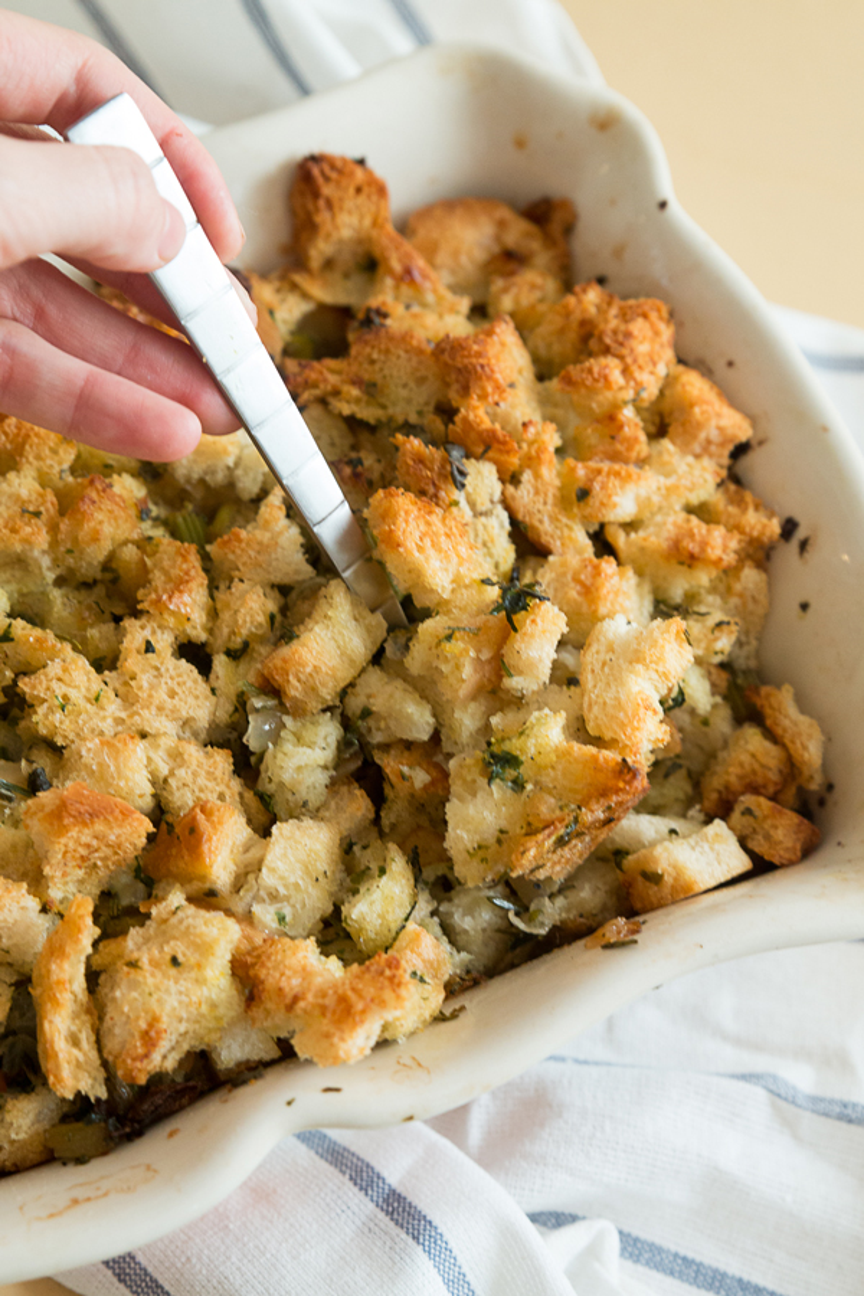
physical length of the toasted bread cube near (68,1005): 3.9 cm
the toasted bread cube near (68,1005) depth: 26.7 cm
